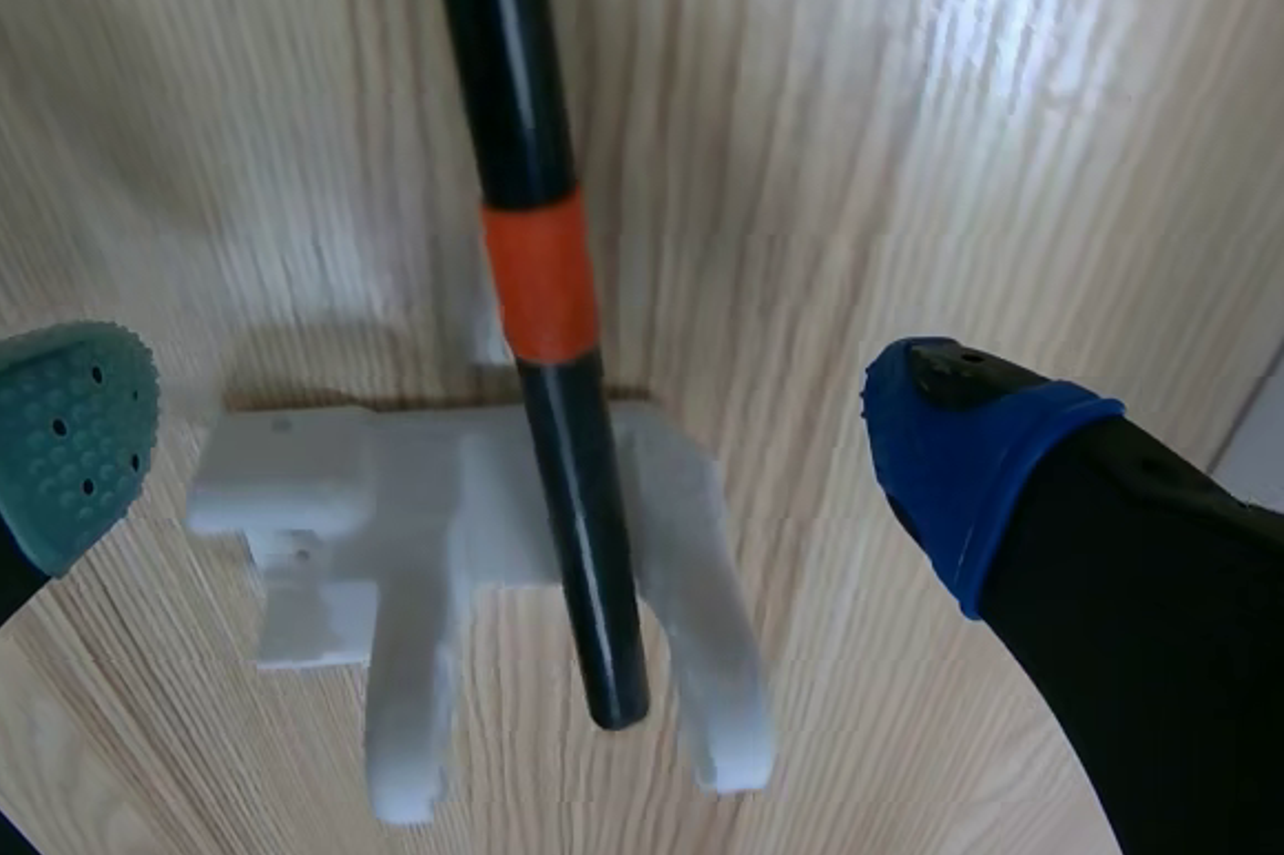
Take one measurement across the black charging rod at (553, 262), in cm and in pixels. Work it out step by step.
Real size ≈ 1.2 cm
Opposite edges: (493, 273), (589, 256)
Size in pixels = sqrt((589 - 493)^2 + (273 - 256)^2) = 97 px
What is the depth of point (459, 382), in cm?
14.9
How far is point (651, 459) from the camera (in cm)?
14.6
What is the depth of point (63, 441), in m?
0.092
